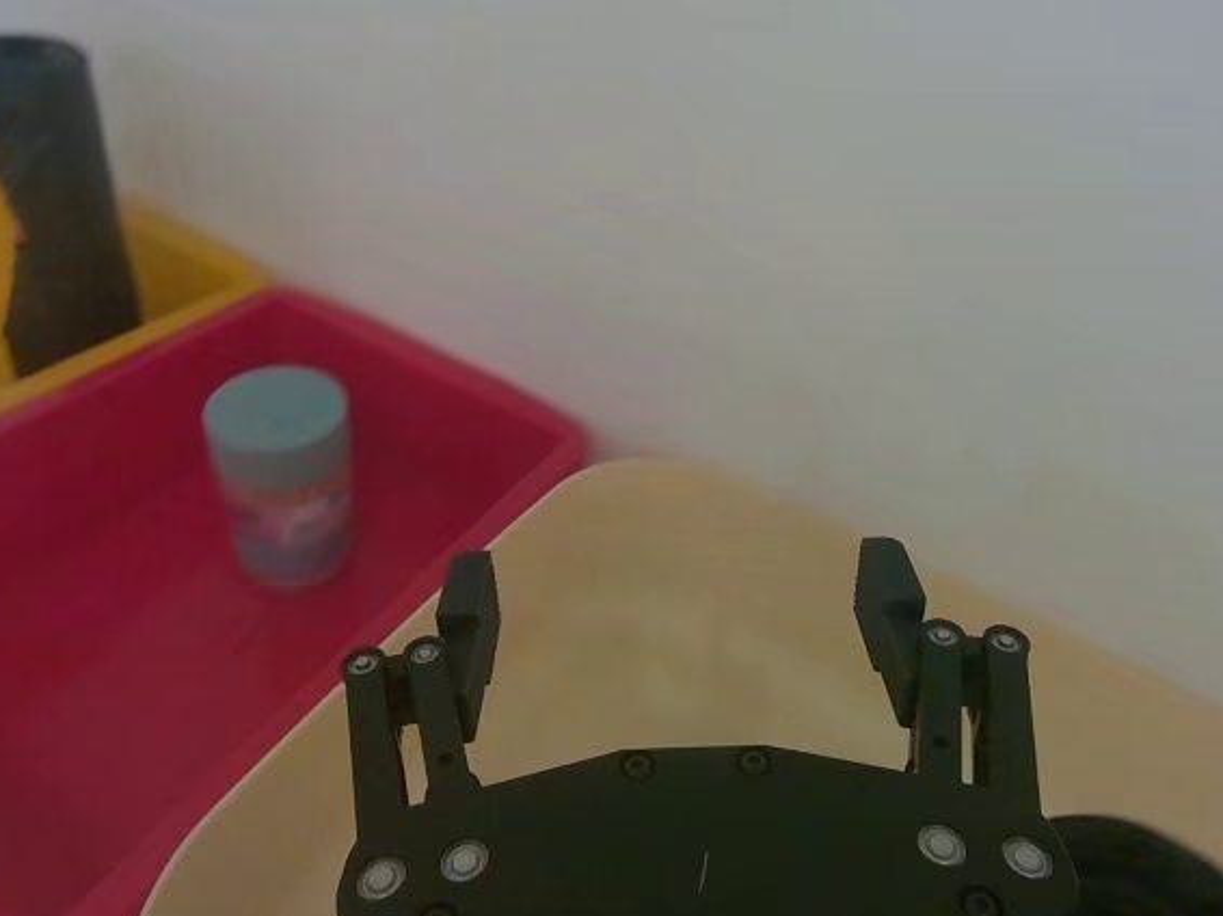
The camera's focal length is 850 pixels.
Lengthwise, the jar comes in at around 8.6 cm.
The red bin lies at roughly 29.9 cm from the camera.
